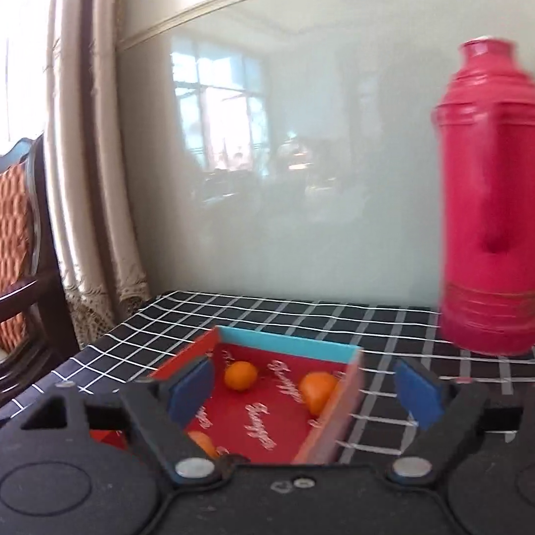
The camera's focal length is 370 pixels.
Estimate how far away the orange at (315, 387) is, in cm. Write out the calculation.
Actual size ≈ 3.6 cm
Opposite edges: (306, 405), (325, 371)
Size in pixels = √((325 − 306)² + (405 − 371)²) = 39 px
Distance = focal length × actual size ÷ size in pixels = 370 × 3.6 ÷ 39 = 34.2 cm
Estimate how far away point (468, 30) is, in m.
0.401
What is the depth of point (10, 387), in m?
0.566
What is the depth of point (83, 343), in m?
0.659
